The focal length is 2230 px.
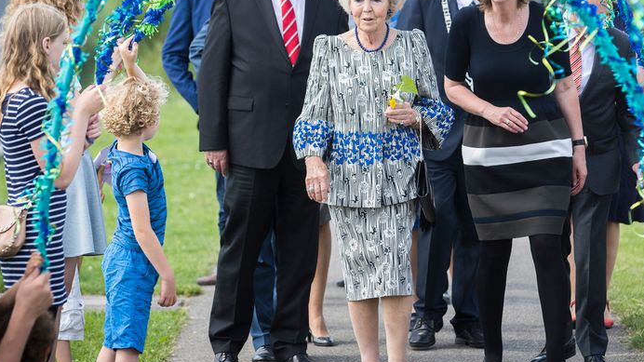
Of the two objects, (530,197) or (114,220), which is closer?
(530,197)

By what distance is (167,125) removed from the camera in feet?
111

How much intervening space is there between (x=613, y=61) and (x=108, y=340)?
261 centimetres

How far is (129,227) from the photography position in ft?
32.6

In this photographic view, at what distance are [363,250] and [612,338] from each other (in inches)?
108

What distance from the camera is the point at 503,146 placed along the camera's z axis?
418 inches

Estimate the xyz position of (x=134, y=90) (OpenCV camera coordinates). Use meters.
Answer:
(-0.83, -0.40, 9.83)

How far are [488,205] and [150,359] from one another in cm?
249

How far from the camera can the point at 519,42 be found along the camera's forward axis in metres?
10.7

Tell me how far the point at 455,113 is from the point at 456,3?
0.69 metres

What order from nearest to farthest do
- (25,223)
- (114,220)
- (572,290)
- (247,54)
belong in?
(25,223) < (247,54) < (572,290) < (114,220)

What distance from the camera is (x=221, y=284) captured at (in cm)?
1174

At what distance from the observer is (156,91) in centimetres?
995

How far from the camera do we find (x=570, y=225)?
1232 centimetres

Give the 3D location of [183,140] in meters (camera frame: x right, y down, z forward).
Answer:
(-1.90, -0.56, 30.81)

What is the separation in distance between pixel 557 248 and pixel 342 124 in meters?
1.19

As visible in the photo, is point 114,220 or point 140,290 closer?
point 140,290

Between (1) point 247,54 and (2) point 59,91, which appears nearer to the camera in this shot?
(2) point 59,91

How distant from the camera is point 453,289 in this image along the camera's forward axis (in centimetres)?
1281

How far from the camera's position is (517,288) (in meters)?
15.3

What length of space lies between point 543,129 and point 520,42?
439mm

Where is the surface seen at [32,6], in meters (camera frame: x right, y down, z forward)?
(-1.25, -0.76, 9.66)

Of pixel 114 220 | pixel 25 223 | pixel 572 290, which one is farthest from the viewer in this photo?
pixel 114 220
